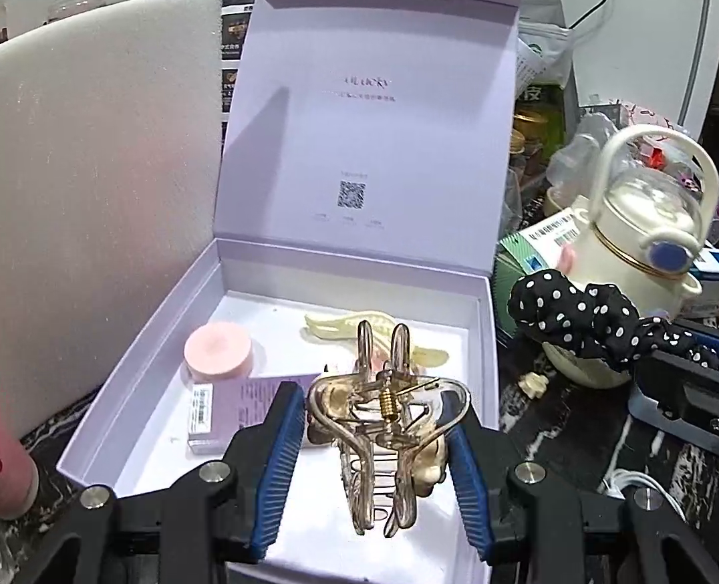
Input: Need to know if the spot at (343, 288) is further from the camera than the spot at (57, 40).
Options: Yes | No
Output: Yes
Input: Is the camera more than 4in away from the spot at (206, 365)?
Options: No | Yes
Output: Yes
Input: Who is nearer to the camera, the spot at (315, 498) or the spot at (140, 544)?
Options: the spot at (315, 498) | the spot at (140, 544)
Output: the spot at (140, 544)
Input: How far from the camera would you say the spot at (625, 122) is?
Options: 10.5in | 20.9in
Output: 20.9in
